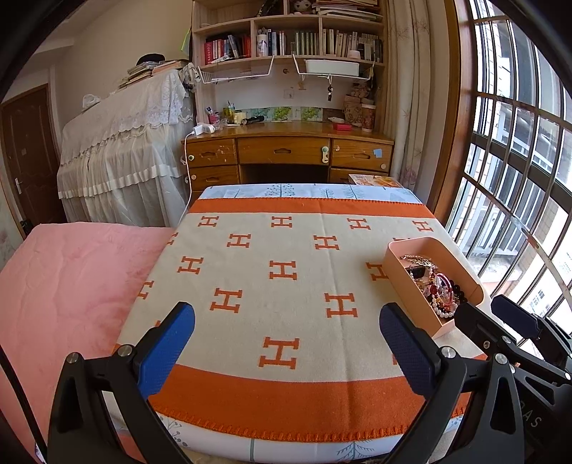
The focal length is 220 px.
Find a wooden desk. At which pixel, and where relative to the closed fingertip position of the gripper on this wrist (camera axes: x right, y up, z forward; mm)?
(286, 150), offset (10, 514, 945)

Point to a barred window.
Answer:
(518, 178)

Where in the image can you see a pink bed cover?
(64, 286)

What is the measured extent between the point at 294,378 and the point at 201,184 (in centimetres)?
123.6

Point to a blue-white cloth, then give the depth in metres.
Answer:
[307, 191], 0.609 metres

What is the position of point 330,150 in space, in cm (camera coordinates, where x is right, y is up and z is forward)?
(23.5, 47.2, 104.6)

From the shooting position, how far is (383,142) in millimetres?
971

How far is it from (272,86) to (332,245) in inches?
55.97

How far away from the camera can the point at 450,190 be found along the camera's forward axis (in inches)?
31.03

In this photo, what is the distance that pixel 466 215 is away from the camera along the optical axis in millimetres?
716

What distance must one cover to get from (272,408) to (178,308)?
0.190 metres

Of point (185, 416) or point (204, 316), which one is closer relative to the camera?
point (185, 416)

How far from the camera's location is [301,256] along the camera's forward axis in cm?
39.8

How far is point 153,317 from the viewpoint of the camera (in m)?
0.292

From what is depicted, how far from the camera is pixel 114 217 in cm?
127.0

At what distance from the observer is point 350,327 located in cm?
28.0

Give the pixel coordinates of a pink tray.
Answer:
(400, 262)

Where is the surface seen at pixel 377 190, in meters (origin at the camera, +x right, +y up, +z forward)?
(0.283, 0.158, 0.618)

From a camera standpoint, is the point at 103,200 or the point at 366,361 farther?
the point at 103,200

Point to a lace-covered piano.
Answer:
(125, 150)

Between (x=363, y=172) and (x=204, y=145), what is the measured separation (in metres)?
0.882

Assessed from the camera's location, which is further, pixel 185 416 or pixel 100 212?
pixel 100 212

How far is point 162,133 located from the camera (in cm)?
106.4
